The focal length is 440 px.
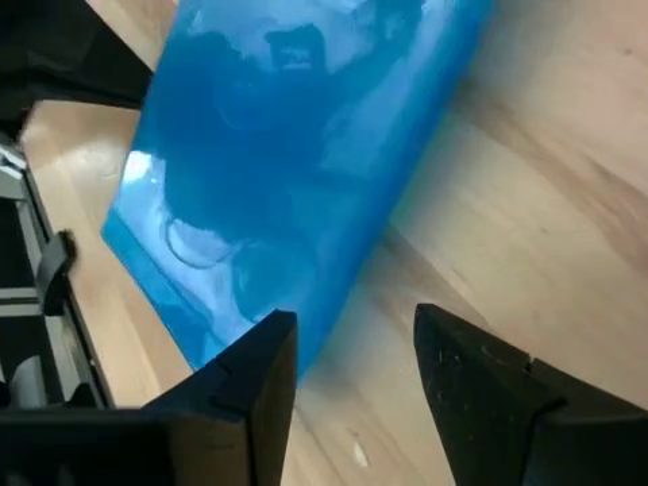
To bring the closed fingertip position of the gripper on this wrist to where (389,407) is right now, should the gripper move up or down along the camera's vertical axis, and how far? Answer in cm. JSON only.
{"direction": "down", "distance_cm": 3.1}

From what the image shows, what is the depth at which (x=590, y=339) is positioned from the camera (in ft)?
0.340

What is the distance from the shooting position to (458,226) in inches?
4.95

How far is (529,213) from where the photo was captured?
0.374 ft

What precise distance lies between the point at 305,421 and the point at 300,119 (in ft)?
0.339

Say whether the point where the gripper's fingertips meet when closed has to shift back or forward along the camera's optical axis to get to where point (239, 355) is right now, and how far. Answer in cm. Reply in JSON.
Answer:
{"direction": "back", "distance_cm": 3.5}

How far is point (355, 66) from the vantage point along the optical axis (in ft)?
0.406

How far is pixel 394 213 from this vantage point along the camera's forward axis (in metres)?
0.139

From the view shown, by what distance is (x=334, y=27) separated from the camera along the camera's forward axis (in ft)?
0.422

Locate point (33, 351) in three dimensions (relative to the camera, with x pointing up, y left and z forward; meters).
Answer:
(-0.531, 1.421, 2.089)

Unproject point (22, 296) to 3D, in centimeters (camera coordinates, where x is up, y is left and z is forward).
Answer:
(-28.7, 162.9, 231.0)

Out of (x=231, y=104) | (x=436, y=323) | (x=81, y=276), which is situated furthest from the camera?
(x=81, y=276)

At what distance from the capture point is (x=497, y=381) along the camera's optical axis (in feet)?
0.224

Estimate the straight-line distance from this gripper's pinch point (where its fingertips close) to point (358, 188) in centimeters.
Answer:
3.7

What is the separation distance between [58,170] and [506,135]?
1.028ft

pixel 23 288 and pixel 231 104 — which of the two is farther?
pixel 23 288

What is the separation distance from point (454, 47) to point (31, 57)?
0.177 meters

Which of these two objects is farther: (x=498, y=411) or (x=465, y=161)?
(x=465, y=161)

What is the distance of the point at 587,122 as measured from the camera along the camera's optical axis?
108mm

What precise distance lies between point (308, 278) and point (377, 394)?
0.043 metres

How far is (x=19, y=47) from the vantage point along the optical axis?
180 mm

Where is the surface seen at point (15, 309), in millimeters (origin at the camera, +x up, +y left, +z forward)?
(-347, 1605, 2224)

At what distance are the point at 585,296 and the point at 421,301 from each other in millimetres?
42

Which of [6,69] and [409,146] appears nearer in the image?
[409,146]

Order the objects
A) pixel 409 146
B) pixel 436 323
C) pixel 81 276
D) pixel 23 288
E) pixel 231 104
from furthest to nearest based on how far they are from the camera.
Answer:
pixel 23 288 > pixel 81 276 > pixel 231 104 > pixel 409 146 > pixel 436 323

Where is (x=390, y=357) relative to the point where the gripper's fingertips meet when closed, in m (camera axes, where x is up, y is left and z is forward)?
(-0.016, -0.012, 0.026)

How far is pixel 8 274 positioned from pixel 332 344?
9.305 feet
